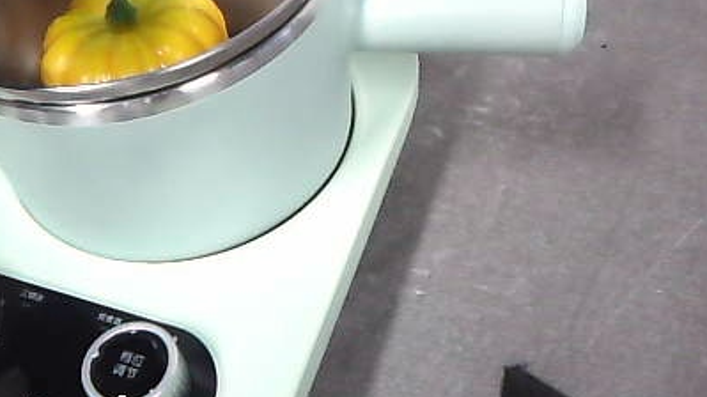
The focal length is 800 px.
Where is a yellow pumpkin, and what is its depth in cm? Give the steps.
Location: (142, 25)
Edge pixels: (43, 45), (214, 3)
Size in the image = √((214 - 43)² + (45 - 3)²) = 176 px
True size ≈ 7.1 cm
Distance = focal length × true size / size in the image = 800 × 7.1 / 176 = 32.3 cm
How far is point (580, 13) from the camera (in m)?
0.281
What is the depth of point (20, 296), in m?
0.304
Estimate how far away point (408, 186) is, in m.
0.386
